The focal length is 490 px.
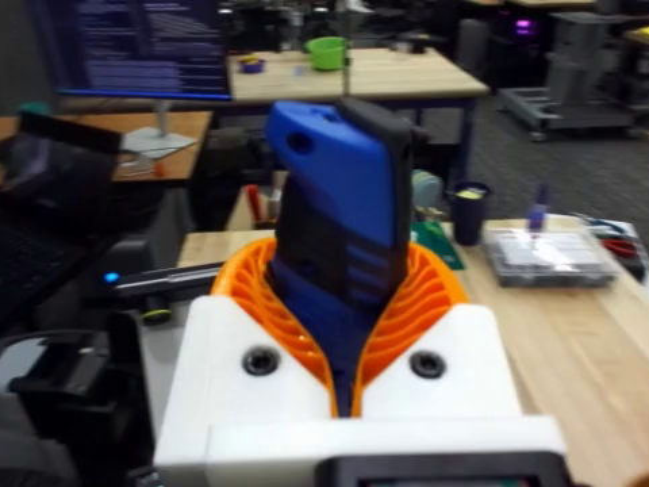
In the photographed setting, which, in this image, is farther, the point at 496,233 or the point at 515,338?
the point at 496,233

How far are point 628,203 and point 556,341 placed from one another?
9.076 ft

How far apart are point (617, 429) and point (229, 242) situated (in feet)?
2.353

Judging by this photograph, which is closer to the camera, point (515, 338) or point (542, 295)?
point (515, 338)

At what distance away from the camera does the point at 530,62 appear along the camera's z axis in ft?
15.732

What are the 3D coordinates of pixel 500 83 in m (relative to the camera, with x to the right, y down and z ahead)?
(1.766, -1.609, 4.914)

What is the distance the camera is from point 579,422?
0.595 metres

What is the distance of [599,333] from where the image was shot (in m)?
0.741

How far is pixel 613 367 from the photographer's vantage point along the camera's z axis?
67.8 centimetres

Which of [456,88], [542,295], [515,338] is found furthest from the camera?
[456,88]

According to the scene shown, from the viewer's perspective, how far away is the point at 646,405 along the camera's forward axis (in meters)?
0.620

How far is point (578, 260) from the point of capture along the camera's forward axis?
86.2 centimetres

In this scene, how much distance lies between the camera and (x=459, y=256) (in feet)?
3.056

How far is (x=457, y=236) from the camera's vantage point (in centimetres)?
96.7

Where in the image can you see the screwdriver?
(337, 203)

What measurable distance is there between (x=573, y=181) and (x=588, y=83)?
131.4 centimetres

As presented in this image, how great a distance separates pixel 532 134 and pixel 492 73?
109.7 centimetres

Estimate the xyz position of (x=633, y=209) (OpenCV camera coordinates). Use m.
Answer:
(1.844, -0.207, 2.929)
